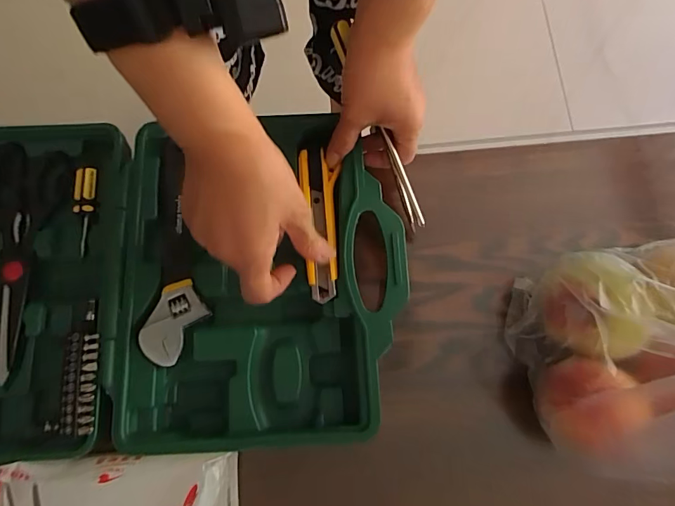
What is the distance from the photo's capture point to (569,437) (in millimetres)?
292

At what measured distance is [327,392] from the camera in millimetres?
335

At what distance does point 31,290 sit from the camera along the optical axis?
1.147 ft

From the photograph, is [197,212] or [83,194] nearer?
[197,212]

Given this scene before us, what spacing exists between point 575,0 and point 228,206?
218.7 cm

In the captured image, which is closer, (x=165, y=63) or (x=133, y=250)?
(x=165, y=63)

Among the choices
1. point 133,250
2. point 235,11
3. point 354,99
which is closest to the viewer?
point 235,11

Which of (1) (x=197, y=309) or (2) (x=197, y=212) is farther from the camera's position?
(1) (x=197, y=309)

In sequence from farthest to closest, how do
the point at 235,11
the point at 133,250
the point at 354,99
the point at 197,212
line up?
the point at 133,250 → the point at 354,99 → the point at 197,212 → the point at 235,11

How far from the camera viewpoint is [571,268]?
0.317m

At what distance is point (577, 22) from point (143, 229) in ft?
7.260

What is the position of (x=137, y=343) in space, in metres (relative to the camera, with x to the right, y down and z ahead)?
(-0.156, 0.071, 0.326)

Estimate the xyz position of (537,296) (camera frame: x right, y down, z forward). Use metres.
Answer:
(0.165, 0.036, 0.343)

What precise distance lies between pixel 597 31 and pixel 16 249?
2304 millimetres

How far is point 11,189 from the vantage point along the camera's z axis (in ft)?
1.227

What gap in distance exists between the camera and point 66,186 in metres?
0.374

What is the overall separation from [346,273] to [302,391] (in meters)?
0.101

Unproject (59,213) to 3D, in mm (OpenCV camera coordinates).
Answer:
(-246, -35, 368)

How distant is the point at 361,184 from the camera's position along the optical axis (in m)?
0.361

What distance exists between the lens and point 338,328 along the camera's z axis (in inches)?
13.63

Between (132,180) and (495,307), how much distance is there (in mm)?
338

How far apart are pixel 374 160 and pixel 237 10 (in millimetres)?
200

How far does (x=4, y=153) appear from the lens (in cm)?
37.9
